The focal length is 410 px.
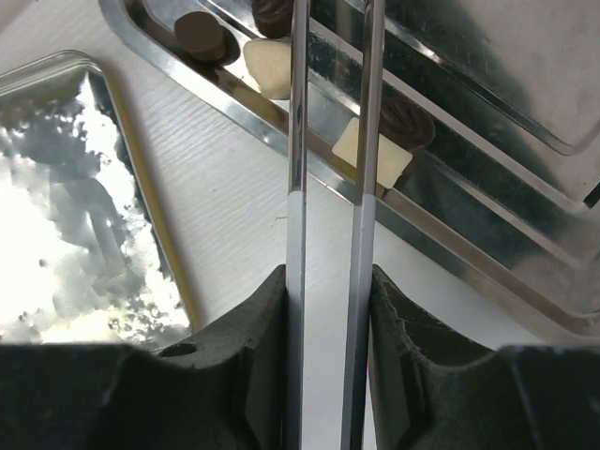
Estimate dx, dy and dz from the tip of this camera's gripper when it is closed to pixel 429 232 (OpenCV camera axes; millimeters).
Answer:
(60, -13, 65)

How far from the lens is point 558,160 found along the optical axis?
200 mm

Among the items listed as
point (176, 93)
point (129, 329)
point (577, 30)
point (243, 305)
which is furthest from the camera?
point (129, 329)

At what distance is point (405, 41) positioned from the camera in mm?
205

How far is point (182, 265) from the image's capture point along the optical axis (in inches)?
9.77

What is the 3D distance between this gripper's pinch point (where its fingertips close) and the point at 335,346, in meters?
0.108

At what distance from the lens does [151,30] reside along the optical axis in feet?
0.737

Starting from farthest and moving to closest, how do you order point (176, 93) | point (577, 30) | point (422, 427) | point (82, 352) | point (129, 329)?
point (129, 329), point (176, 93), point (577, 30), point (422, 427), point (82, 352)

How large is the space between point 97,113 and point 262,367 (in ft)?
0.705

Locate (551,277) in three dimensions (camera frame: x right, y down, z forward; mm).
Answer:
(137, 28, 210)

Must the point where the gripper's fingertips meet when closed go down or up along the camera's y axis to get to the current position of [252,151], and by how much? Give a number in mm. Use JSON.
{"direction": "up", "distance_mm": 59}

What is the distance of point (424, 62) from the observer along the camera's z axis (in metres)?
0.205

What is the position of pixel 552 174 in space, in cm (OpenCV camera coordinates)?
(13.3, -2.6, 20.2)

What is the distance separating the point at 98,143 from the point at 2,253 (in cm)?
9.8

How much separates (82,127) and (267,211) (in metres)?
0.118

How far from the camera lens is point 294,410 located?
4.68 inches

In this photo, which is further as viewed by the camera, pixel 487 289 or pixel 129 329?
pixel 129 329

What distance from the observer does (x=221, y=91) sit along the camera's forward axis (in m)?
0.218

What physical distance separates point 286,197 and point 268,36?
0.281ft

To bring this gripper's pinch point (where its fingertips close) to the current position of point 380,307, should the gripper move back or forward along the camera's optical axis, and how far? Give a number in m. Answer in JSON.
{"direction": "back", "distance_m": 0.048}

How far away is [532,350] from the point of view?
0.033m

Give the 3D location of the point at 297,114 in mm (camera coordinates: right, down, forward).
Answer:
(0, -33, 122)

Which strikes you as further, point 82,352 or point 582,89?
point 582,89

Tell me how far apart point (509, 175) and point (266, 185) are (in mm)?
132

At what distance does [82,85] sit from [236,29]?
0.313ft

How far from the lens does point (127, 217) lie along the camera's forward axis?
0.248 metres

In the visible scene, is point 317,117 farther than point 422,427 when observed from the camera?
Yes
